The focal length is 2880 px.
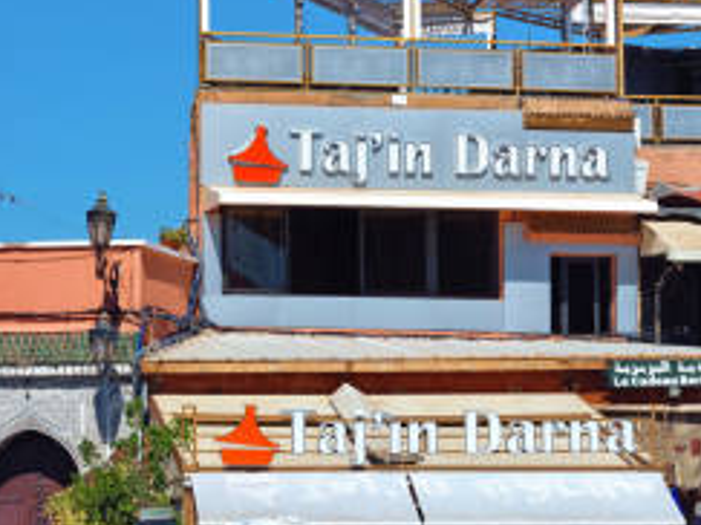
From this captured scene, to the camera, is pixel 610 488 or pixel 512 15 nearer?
pixel 610 488

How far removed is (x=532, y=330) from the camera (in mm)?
41478

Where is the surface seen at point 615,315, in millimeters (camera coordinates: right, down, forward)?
(3860, 776, 42155)

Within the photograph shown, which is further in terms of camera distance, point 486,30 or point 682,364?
point 486,30

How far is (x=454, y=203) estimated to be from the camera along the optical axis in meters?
41.0

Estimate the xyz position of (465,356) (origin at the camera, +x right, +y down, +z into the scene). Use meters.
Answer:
(1.55, 1.26, 38.81)

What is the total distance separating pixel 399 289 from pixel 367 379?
10.7 feet

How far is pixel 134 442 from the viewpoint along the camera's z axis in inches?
1474

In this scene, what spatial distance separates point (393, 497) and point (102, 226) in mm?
5938

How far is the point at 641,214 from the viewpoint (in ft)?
139

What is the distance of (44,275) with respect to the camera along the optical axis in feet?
132

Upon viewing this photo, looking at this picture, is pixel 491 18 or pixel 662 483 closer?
pixel 662 483

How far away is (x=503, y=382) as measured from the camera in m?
39.1

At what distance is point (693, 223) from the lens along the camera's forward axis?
140ft

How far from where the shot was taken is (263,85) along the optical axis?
41.4 m

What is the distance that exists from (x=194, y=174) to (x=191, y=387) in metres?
4.40

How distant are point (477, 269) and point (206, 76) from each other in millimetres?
4795

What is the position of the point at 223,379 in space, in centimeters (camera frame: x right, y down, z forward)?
(-168, 155, 3811)

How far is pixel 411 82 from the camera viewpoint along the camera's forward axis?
41.8m

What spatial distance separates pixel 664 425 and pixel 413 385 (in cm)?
351

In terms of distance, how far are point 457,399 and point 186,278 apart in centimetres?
539
